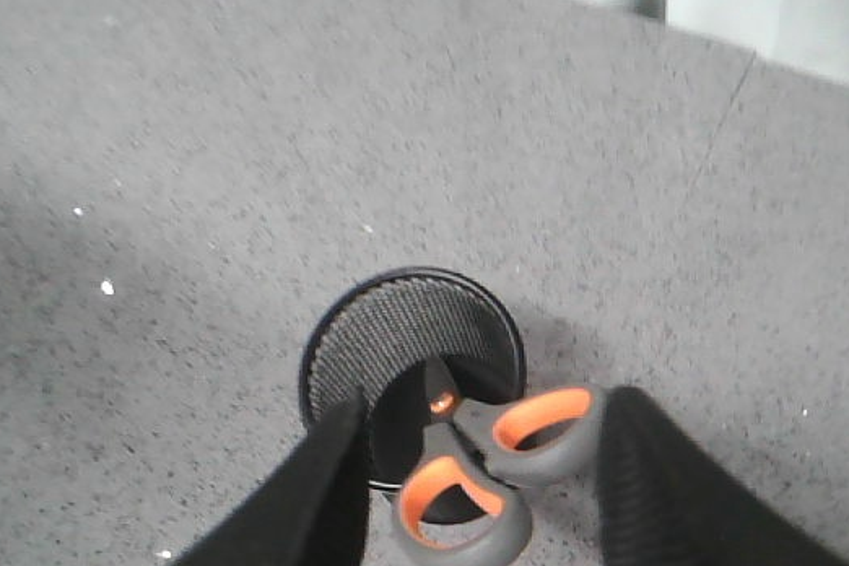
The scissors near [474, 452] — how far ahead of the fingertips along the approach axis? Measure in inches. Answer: approx. 4.9in
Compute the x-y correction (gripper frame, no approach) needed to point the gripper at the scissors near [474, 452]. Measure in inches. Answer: left by 0.1in, down by 3.5in
